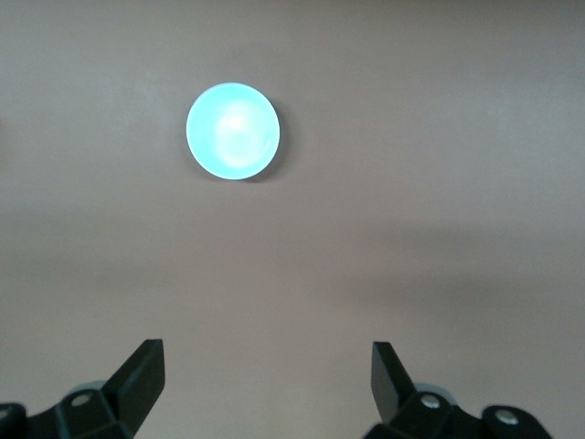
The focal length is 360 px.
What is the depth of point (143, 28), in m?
0.474
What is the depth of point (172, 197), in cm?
51.1
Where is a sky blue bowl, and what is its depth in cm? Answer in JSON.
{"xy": [232, 121], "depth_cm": 48.1}
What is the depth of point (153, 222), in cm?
51.8
